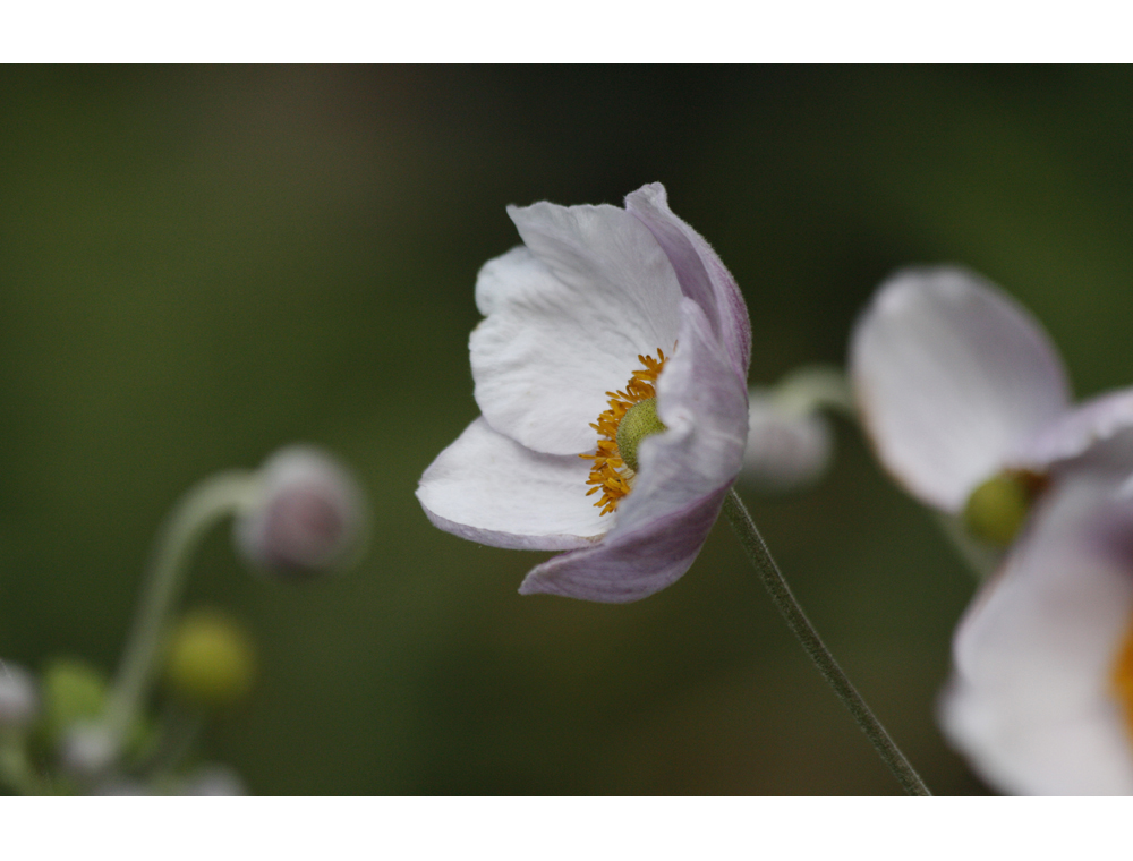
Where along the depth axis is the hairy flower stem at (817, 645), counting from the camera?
0.18 m.
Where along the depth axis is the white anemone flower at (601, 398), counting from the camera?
0.22 m.
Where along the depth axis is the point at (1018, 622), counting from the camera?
0.18 m.
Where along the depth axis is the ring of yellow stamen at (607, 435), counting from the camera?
0.22 m.
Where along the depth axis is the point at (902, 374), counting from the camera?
0.28 m.
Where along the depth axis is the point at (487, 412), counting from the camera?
0.22 m.
